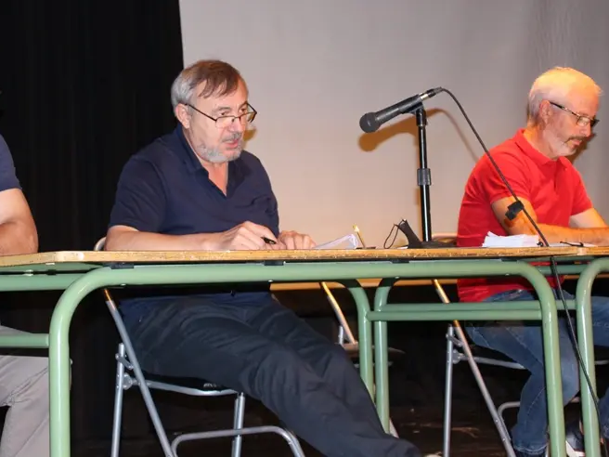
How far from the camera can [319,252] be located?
5.52 ft

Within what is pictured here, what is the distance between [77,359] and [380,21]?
6.54 ft

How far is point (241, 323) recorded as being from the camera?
6.76ft

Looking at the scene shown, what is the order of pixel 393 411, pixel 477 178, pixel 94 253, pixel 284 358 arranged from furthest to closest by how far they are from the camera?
1. pixel 393 411
2. pixel 477 178
3. pixel 284 358
4. pixel 94 253

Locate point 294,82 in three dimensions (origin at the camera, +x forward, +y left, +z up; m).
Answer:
(3.95, 0.04, 0.63)

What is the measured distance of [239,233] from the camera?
188 cm

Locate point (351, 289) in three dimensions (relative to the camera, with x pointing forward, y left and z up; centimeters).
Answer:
(240, -12, -16)

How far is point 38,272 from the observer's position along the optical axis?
1.80m

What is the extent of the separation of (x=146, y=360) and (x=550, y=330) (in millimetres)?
931

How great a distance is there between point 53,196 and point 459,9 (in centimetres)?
208

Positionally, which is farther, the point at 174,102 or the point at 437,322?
the point at 437,322

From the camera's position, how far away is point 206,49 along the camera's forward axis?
3798mm

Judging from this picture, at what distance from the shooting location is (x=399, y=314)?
2.37 metres

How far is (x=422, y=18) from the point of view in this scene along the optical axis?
4.25 metres

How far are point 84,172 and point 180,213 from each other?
1444 millimetres

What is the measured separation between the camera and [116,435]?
7.55 ft

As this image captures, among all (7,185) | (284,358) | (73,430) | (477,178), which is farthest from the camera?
(73,430)

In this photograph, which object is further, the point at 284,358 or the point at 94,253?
the point at 284,358

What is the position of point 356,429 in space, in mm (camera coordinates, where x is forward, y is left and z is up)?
(1766, -100, -385)

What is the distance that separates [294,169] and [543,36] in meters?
1.47

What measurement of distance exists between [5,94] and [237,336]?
6.43 feet

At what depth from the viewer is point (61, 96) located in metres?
3.58

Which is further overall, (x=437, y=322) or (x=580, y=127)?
(x=437, y=322)
